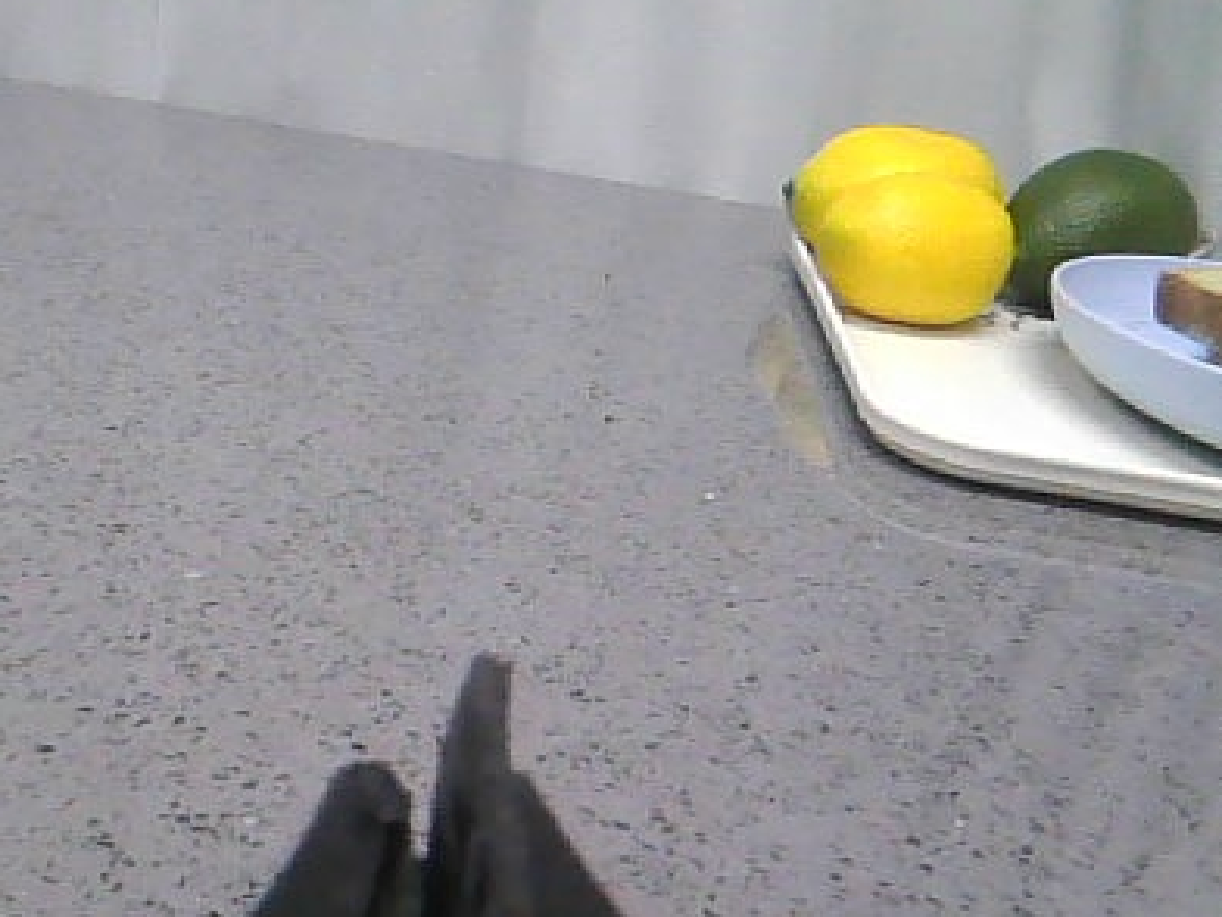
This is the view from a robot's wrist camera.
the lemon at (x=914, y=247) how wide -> I'd put it at 66 millimetres.
